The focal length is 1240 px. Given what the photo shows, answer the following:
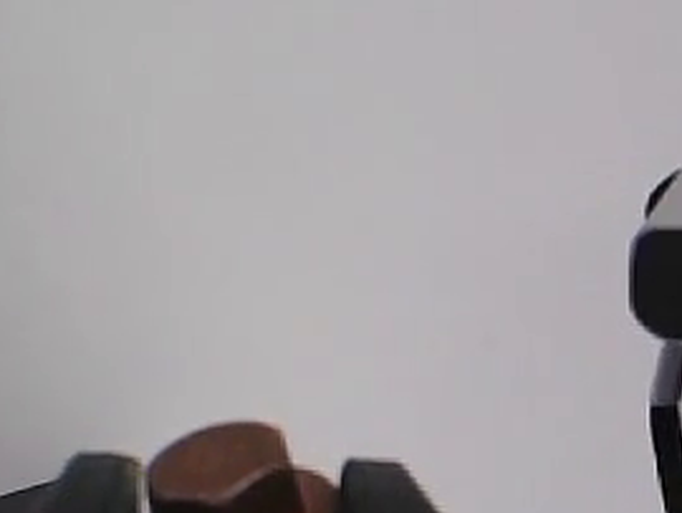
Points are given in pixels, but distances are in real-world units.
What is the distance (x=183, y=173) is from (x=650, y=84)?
29.1cm

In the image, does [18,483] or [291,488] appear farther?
[18,483]

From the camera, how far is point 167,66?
30.71 inches

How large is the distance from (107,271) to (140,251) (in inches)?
1.24

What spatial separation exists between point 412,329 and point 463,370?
37 mm

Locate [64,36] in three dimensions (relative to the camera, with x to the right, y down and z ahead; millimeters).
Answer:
(-183, -146, 810)

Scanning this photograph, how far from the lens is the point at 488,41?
2.261 feet

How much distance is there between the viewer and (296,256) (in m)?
0.77

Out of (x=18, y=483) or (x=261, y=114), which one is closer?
(x=261, y=114)

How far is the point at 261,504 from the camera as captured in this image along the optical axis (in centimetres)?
11.5

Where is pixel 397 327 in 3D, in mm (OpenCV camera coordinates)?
(33, 42, 745)

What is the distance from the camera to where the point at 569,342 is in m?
0.70

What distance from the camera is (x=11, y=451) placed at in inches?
34.86

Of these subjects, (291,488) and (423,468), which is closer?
(291,488)

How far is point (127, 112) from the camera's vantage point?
79.9cm

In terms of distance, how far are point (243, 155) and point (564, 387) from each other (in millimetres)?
234

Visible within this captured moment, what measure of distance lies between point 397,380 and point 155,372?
17.4 cm

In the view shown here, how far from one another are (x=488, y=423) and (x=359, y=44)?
0.23 m

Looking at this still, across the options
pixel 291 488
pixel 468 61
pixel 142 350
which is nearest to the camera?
pixel 291 488

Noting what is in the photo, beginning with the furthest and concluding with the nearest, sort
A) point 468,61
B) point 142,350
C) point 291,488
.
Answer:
point 142,350 > point 468,61 > point 291,488

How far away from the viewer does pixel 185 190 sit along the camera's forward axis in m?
0.79

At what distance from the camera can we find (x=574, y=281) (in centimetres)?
69.4

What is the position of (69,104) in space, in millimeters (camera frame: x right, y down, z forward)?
(-181, -101, 817)
